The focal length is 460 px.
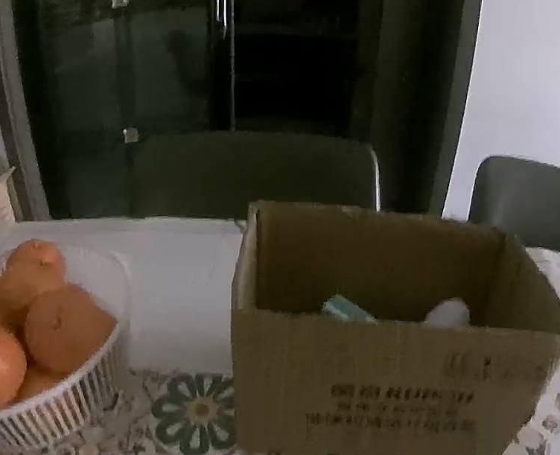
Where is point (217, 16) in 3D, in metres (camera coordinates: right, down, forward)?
(-0.192, -0.686, 1.342)

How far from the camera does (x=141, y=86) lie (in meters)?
1.49

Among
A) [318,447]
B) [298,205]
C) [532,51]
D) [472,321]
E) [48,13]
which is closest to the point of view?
[318,447]

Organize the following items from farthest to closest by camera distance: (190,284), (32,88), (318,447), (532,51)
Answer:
(32,88)
(532,51)
(190,284)
(318,447)

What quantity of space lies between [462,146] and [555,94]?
38.5 cm

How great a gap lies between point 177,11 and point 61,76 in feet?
1.57

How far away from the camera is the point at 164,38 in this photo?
4.599 ft

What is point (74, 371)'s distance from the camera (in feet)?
1.03

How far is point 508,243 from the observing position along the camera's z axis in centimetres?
37.5

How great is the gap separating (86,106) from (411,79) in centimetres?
113.4

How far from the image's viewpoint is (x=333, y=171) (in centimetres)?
65.6

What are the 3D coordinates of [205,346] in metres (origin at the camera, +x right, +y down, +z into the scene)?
(-0.075, 0.119, 0.447)

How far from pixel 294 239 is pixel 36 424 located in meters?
0.27

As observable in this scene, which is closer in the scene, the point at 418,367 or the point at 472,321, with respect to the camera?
the point at 418,367

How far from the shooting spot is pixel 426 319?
16.83 inches

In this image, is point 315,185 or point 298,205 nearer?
point 298,205

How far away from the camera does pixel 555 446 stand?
340 millimetres

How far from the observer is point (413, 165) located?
167.2cm

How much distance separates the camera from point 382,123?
5.269ft

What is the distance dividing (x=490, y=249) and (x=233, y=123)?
127.4 centimetres

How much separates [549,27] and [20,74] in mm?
1748

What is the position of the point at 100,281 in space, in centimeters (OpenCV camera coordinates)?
(-19.4, 5.2, 46.9)

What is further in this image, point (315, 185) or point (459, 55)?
point (459, 55)
